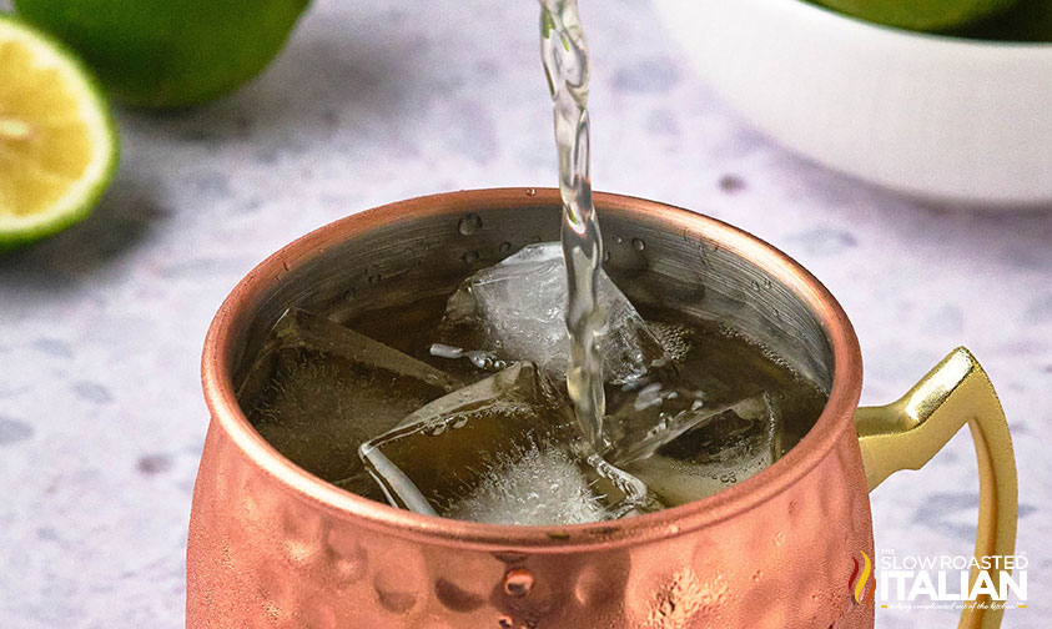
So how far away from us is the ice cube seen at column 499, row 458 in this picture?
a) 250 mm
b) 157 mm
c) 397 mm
a
